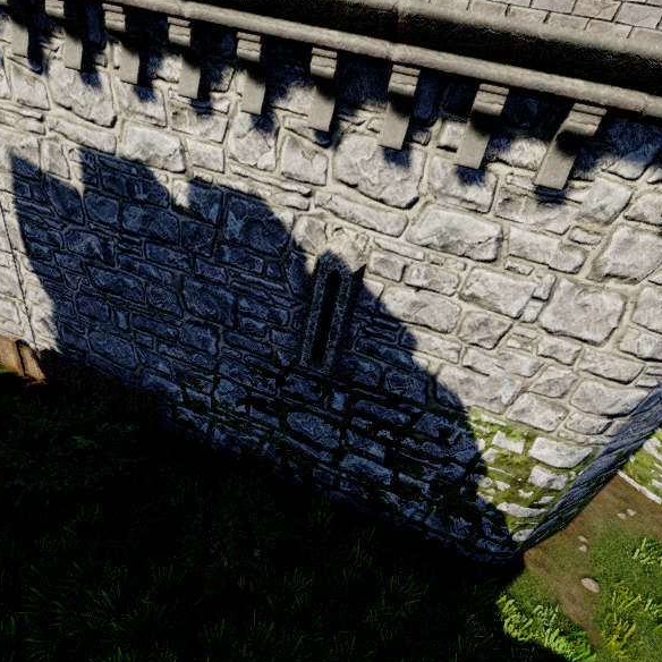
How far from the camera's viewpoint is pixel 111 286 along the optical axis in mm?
7516

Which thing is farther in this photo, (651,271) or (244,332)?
(244,332)

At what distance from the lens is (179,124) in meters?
5.66

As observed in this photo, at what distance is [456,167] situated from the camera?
4803mm

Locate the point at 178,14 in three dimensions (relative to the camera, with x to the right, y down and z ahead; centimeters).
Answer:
(-191, -396, 464)

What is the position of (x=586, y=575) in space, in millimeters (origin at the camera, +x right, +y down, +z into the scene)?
(5690, 5454, 7954)

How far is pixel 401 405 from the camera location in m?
6.61

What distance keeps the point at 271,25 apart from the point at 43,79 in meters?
4.35

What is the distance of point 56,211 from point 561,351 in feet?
30.6

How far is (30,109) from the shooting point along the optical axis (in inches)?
250

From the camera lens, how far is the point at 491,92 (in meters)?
4.08

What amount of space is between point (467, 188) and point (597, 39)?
1.76 meters

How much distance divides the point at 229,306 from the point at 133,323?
2547 mm

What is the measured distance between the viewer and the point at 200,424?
8542mm

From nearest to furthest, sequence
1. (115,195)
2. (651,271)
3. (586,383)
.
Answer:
(651,271)
(586,383)
(115,195)

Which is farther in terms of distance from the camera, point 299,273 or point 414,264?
point 299,273

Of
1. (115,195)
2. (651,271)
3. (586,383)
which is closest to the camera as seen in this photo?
(651,271)

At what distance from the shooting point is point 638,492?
10.6 meters

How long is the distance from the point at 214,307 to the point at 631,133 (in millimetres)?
6520

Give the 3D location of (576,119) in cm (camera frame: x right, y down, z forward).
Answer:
(263, -226, 397)

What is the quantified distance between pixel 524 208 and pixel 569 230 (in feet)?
2.10

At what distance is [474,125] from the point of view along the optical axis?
443 cm

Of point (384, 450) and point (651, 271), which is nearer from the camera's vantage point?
point (651, 271)
